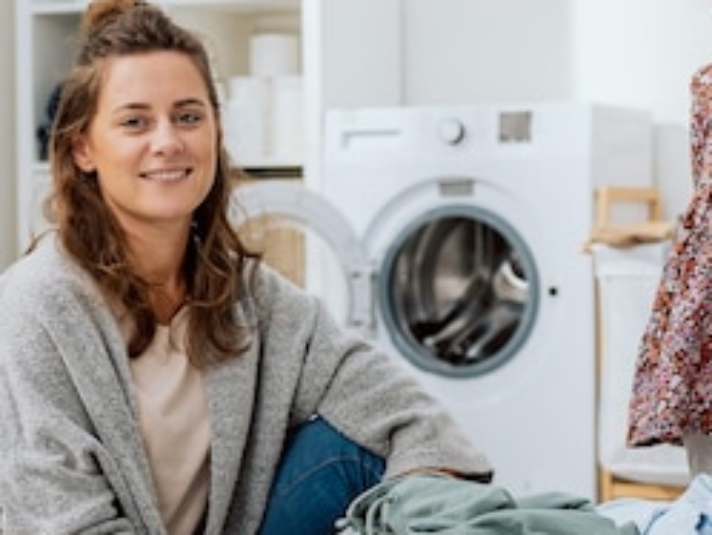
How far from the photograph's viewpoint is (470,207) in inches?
175

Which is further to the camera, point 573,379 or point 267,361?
point 573,379

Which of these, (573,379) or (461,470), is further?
(573,379)

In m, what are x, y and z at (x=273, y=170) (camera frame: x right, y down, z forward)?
(-0.19, -0.23, 4.86)

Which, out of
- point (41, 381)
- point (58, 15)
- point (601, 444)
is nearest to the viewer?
point (41, 381)

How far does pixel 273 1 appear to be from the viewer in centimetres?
474

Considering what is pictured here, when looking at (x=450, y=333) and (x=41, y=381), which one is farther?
(x=450, y=333)

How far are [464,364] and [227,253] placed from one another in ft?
7.62

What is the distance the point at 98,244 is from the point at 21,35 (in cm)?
291

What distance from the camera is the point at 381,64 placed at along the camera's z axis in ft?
16.2

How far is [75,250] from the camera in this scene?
2144mm

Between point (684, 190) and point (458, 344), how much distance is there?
2.06 feet

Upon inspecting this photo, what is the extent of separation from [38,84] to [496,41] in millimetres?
1097

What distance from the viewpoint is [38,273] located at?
211cm

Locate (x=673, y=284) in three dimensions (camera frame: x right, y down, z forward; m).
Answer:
(0.38, 0.02, 2.50)

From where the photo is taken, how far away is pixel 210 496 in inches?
85.4

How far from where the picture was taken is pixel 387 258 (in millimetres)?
4500

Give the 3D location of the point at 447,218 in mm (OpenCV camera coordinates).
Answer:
(201, -107, 4566)

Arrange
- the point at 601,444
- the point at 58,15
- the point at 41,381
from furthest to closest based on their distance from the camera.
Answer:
1. the point at 58,15
2. the point at 601,444
3. the point at 41,381

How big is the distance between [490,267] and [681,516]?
2676mm

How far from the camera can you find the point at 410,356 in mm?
4492

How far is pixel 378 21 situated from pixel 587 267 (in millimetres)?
958

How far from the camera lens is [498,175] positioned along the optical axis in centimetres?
441
